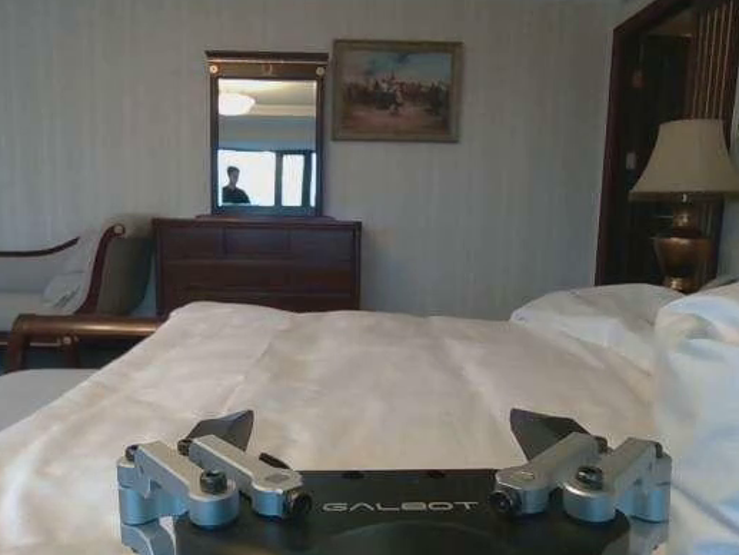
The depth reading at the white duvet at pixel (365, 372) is 1.00 meters.
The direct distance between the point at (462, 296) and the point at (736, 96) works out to 1.82 meters.
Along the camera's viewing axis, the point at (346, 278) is 3.16 meters out.
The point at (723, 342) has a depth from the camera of 0.35 meters.
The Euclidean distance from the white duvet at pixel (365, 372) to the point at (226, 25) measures 3.12 meters.
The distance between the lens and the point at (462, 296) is 3.71 meters.
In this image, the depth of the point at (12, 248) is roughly 3.51 meters.
